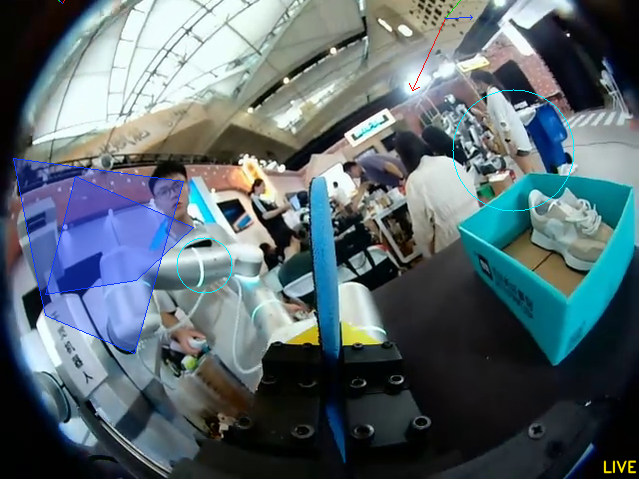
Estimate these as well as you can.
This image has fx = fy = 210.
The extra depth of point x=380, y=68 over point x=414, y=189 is 3.7 meters.
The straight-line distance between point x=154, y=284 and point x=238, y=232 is 3.9 meters.
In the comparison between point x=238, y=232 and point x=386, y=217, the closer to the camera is point x=386, y=217.
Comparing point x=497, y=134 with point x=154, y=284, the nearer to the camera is point x=154, y=284.
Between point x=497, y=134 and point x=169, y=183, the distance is 5.5 meters.
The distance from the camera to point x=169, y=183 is 0.6 meters.
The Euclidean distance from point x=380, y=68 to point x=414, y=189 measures 6.5 meters.
